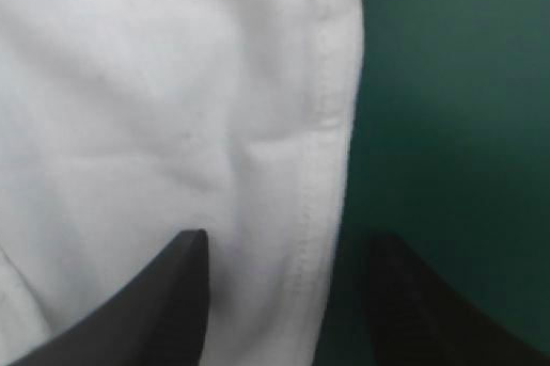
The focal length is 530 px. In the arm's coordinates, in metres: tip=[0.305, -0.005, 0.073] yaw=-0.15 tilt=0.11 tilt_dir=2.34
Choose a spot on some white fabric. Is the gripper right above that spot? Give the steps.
White fabric: at (152, 53)
Where the gripper would land: (288, 268)
Gap right in the image: about -0.030 m
Gap up in the image: about 0.049 m
Image right, in the arm's axes = (cos(yaw), sin(yaw)) = (cos(-0.15), sin(-0.15)) = (0.989, -0.149)
Image up, in the arm's axes = (-sin(yaw), cos(yaw)) = (0.149, 0.989)
Move = gap right * image right + gap up * image up = -0.030 * (0.989, -0.149) + 0.049 * (0.149, 0.989) = (-0.022, 0.053) m
Target = tip + move = (0.305, -0.005) + (-0.022, 0.053) = (0.283, 0.048) m
Length of the move = sqrt((-0.022)^2 + 0.053^2) = 0.057 m
Lined up (within 0.02 m)? 0.057 >= 0.02, so no
